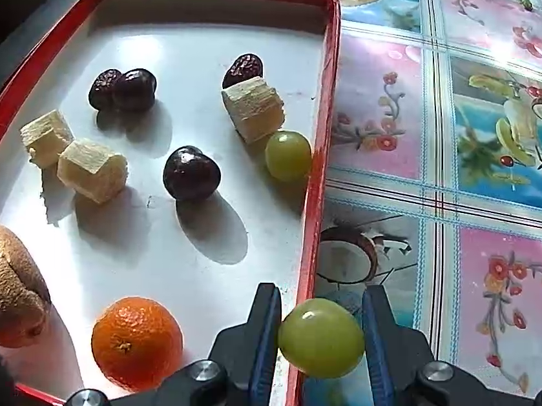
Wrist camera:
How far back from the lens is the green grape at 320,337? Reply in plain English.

That's 10.6 cm.

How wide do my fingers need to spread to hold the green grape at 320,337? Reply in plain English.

Somewhere near 2.4 cm.

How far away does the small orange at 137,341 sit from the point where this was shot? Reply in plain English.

About 12.2 cm.

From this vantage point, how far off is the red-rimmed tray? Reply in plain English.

Close to 17.5 cm.

